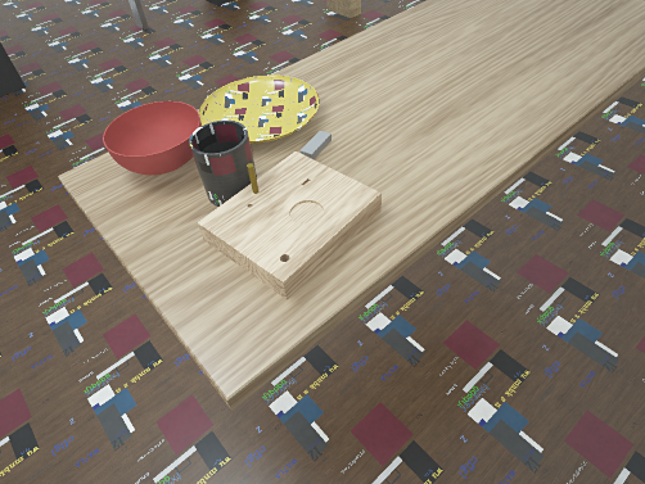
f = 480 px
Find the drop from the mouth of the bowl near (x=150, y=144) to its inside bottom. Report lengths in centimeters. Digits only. 7.0
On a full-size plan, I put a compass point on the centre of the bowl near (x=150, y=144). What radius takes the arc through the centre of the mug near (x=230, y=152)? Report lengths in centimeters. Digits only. 15.8
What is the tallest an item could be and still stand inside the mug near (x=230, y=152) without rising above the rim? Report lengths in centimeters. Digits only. 9.7
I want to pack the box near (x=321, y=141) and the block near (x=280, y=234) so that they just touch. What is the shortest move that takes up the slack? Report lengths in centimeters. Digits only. 2.7
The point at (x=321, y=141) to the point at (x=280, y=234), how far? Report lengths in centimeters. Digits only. 24.0
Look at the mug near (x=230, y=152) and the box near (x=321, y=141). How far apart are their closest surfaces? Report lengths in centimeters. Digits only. 8.9
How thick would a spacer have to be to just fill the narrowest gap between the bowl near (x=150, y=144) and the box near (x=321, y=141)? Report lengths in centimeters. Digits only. 16.7
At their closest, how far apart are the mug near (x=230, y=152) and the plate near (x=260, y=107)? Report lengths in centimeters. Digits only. 2.9
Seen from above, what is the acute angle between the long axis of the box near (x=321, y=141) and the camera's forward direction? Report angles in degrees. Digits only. 36
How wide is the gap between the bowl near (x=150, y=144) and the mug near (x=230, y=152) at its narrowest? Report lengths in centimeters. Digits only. 3.5
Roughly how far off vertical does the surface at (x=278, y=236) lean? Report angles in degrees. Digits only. 90
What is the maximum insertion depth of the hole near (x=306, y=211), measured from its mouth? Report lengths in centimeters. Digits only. 0.4
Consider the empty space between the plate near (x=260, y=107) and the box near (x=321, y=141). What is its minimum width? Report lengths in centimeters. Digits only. 2.6
